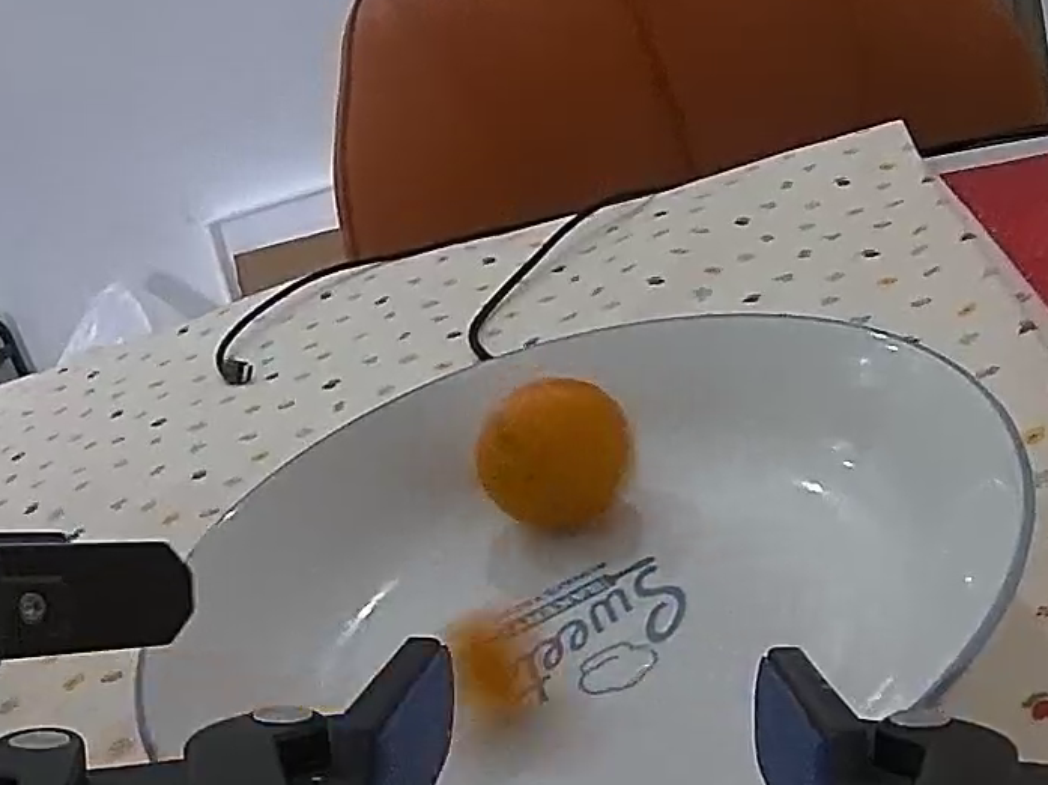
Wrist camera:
**To group a napkin with the white plate at (x=830, y=487), which side of the photo, right or left, should it be placed on? Format: JSON**
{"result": "right"}

**On which side should I place a label so it stays clear of the white plate at (x=830, y=487), left or right? Format: JSON**
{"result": "left"}

